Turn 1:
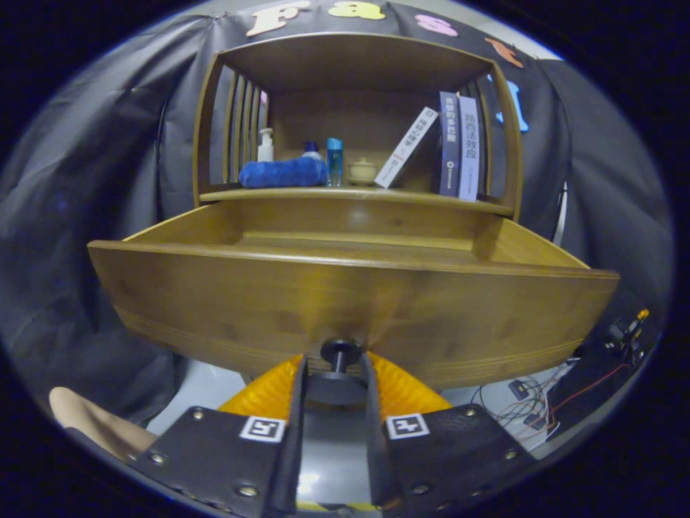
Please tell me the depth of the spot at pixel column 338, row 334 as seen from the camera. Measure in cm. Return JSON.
{"estimate_cm": 14.3}
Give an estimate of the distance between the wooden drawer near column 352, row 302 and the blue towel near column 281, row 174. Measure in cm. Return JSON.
{"estimate_cm": 36.2}
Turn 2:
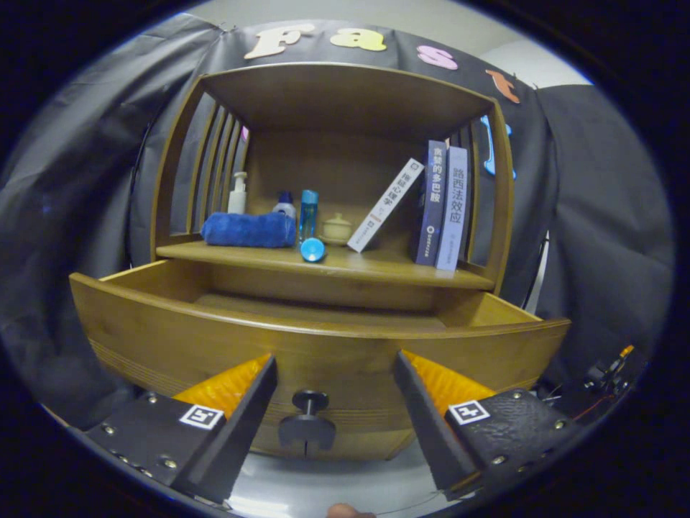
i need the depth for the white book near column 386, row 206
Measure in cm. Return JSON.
{"estimate_cm": 44.9}
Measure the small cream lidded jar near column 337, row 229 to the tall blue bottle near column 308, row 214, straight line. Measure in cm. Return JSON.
{"estimate_cm": 8.1}
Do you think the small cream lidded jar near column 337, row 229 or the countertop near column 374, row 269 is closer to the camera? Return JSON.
{"estimate": "countertop"}
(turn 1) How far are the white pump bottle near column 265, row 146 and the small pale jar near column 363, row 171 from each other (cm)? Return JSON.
{"estimate_cm": 26.3}
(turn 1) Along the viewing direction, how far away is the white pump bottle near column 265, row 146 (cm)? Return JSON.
{"estimate_cm": 51.8}
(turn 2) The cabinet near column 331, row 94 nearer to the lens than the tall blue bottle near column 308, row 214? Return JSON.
{"estimate": true}
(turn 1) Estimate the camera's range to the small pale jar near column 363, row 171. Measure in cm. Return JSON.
{"estimate_cm": 52.8}
